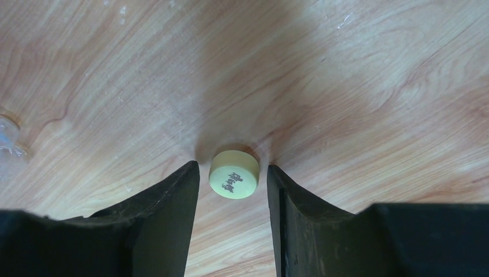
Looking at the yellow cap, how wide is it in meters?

Somewhere near 0.028 meters.

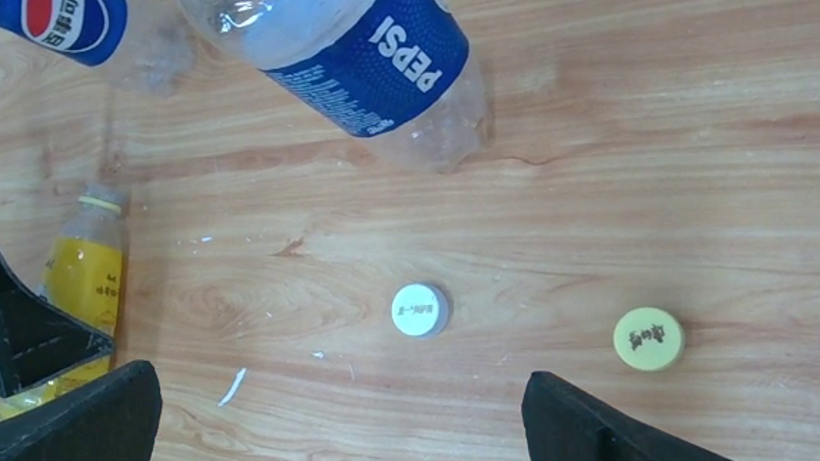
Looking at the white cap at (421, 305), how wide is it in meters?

Somewhere near 0.032 meters.

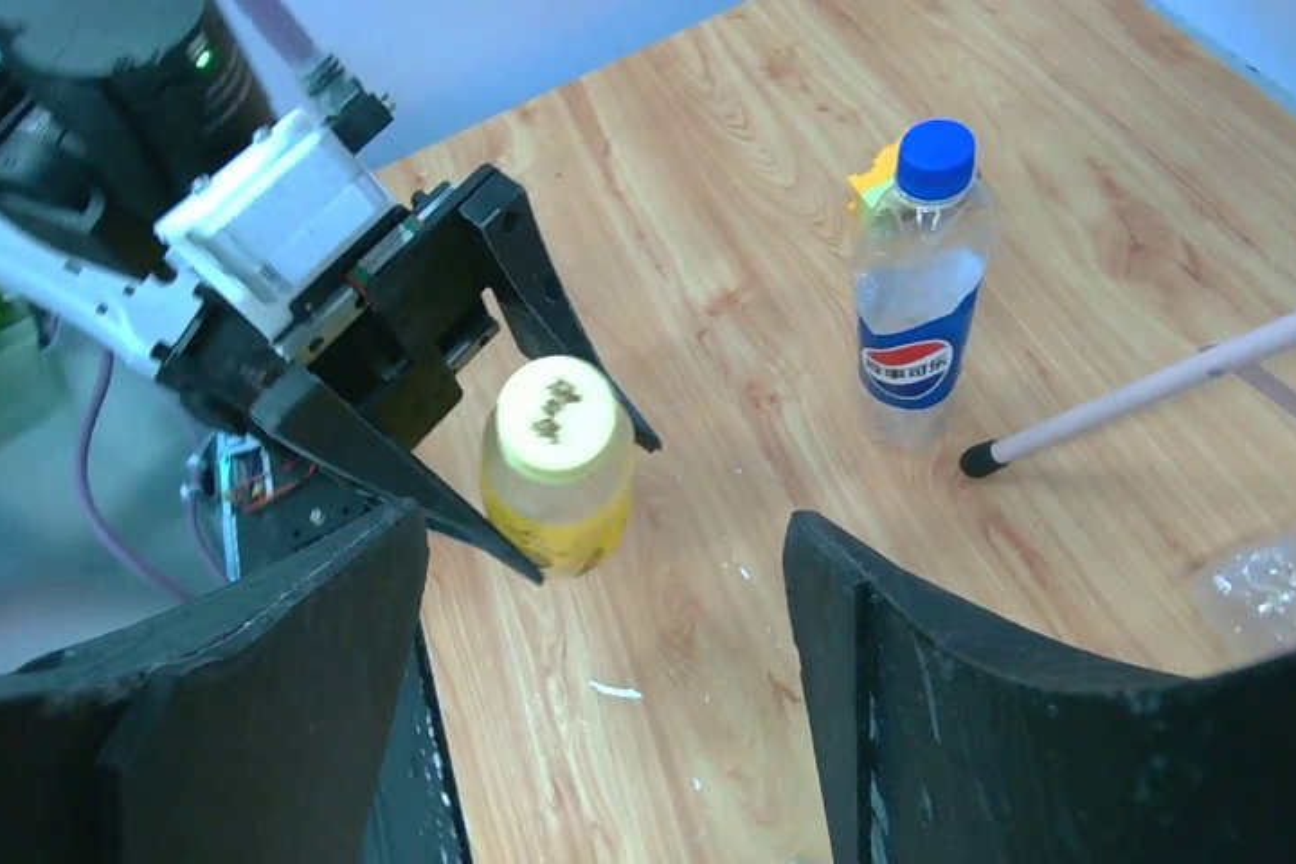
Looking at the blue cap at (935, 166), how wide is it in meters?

Somewhere near 0.029 meters.

